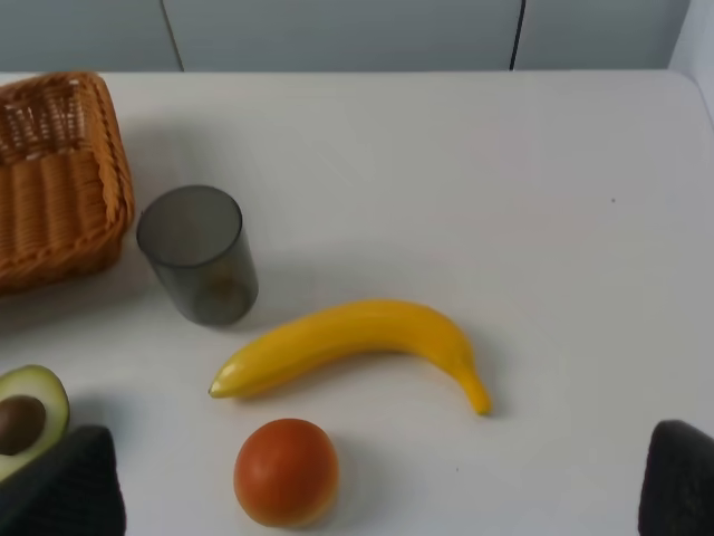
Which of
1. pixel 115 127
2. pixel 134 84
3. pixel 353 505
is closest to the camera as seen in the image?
pixel 353 505

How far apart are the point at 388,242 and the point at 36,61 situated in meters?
0.477

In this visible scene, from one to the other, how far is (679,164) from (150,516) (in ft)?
1.684

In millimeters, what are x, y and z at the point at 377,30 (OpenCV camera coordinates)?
(18, -246, 703)

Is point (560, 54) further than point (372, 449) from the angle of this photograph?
Yes

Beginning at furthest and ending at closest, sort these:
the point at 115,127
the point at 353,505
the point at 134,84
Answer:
the point at 134,84, the point at 115,127, the point at 353,505

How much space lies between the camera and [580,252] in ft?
1.818

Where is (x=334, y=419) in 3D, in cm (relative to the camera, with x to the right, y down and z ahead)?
(-1.8, 10.5, 48.0)

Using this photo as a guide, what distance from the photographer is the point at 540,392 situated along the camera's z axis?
0.490 meters

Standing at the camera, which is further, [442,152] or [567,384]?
[442,152]

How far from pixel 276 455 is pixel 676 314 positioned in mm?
323

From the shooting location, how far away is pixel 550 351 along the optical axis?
50.7 centimetres

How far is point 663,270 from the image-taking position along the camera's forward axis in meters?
0.544

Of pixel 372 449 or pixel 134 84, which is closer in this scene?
pixel 372 449

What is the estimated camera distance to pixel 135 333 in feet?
1.702

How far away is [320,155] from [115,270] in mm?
202

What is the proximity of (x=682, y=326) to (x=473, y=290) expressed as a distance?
15.7 cm

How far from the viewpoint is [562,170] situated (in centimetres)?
60.1

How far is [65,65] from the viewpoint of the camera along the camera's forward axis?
2.495 feet

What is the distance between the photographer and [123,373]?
50.1 centimetres

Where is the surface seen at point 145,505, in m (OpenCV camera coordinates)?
(-0.141, 0.155, 0.451)

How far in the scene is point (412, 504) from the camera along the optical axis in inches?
17.70

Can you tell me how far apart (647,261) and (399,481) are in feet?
0.880
